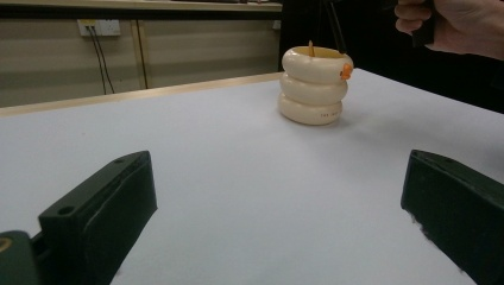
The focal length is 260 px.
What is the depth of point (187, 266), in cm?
18.5
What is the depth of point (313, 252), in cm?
20.3
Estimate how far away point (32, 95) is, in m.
1.206
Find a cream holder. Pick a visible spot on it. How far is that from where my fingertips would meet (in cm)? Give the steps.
Where the fingertips would meet: at (274, 159), depth ≈ 11.4 cm
Cream holder: at (314, 86), depth ≈ 35.6 cm
Forward = object depth - fingertip depth = 35.6 - 11.4 = 24.2 cm
Right of the fingertips ≈ 7.6 cm
Down from the fingertips ≈ -8.6 cm
Straight-line distance = √(forward² + right² + down²) = √(24.2² + 7.6² + (-8.6)²) = 26.8 cm
